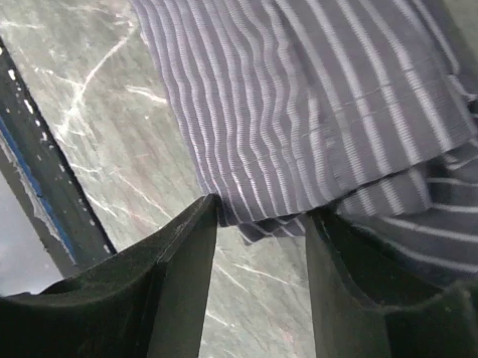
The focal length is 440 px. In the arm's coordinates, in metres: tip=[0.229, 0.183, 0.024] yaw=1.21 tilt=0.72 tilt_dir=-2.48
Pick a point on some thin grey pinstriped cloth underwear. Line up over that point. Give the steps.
Thin grey pinstriped cloth underwear: at (328, 104)
Spot straight below the gripper: (258, 207)
Error right in the image ≈ 0.028 m
Error up in the image ≈ 0.047 m
Image right, in the arm's axes = (cos(yaw), sin(yaw)) = (cos(1.21), sin(1.21)) = (0.353, 0.936)
Image up, in the arm's axes = (-sin(yaw), cos(yaw)) = (-0.936, 0.353)
Move = error right × image right + error up × image up = 0.028 × (0.353, 0.936) + 0.047 × (-0.936, 0.353) = (-0.034, 0.043) m
Target = tip + move = (0.229, 0.183) + (-0.034, 0.043) = (0.195, 0.226) m
Length of the move = √((-0.034)² + 0.043²) = 0.055 m
Already lined up (within 0.02 m)? 0.055 ≥ 0.02, so no
